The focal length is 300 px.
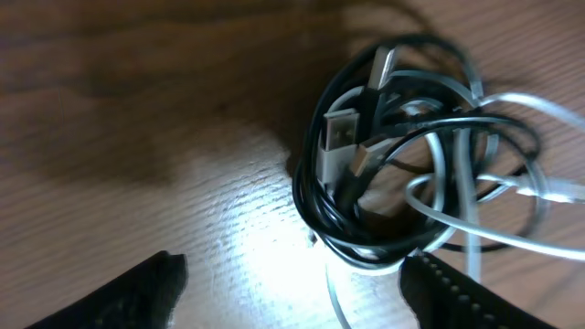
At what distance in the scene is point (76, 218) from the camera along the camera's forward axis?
4.64 inches

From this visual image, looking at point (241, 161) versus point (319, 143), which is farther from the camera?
point (241, 161)

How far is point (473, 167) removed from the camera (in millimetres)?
135

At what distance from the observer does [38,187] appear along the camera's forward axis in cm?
11.2

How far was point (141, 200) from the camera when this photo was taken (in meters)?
0.12

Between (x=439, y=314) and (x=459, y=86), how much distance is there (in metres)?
0.09

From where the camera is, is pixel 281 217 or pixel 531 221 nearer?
pixel 281 217

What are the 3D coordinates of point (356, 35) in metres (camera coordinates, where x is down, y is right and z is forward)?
(-0.052, 0.025, 0.119)

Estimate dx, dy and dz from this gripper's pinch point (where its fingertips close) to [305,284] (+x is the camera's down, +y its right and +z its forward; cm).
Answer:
(2.6, 0.6, 5.2)

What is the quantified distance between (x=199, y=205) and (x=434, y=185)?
0.11 metres

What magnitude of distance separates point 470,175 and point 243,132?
10.1cm

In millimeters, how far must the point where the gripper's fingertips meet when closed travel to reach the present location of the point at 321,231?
25

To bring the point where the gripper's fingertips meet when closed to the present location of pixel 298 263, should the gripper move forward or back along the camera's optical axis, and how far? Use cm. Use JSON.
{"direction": "forward", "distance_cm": 4.8}

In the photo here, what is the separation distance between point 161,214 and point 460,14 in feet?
0.50

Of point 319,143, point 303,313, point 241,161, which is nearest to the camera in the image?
point 319,143

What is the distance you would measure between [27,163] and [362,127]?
0.12 m

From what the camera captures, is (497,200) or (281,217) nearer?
(281,217)

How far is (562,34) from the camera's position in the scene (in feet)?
0.45

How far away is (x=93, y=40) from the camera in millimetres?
103

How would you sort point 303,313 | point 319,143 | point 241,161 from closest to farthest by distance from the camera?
1. point 319,143
2. point 241,161
3. point 303,313

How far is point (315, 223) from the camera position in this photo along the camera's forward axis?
11.5 centimetres

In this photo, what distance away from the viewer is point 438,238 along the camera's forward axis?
0.13 metres

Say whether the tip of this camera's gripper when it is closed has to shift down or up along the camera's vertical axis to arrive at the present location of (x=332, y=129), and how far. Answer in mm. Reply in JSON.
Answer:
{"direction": "up", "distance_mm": 45}

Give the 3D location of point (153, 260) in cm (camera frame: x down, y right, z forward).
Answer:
(2.6, -3.9, 8.1)

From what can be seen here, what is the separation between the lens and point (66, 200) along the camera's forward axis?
0.12m

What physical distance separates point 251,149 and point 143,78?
0.05m

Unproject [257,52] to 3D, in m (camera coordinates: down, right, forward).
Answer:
(-0.043, -0.014, 0.114)
